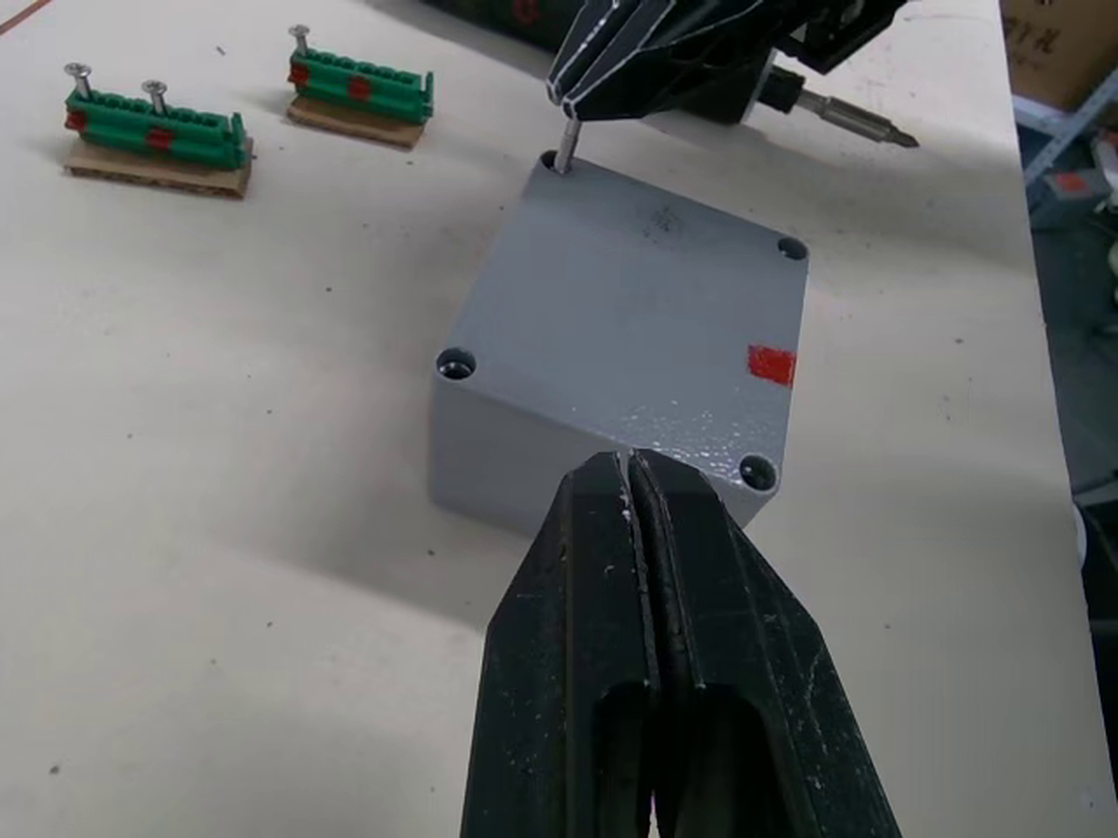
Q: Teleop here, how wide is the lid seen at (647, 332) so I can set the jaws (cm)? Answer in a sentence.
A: From the image, the width of the lid seen at (647, 332) is estimated at 6.9 cm.
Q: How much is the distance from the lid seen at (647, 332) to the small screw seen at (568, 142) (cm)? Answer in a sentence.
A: The segment joining the lid seen at (647, 332) and the small screw seen at (568, 142) has a length of 5.1 cm.
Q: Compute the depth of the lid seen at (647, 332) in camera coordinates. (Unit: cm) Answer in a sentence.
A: The image puts the lid seen at (647, 332) at a depth of 14.3 cm.
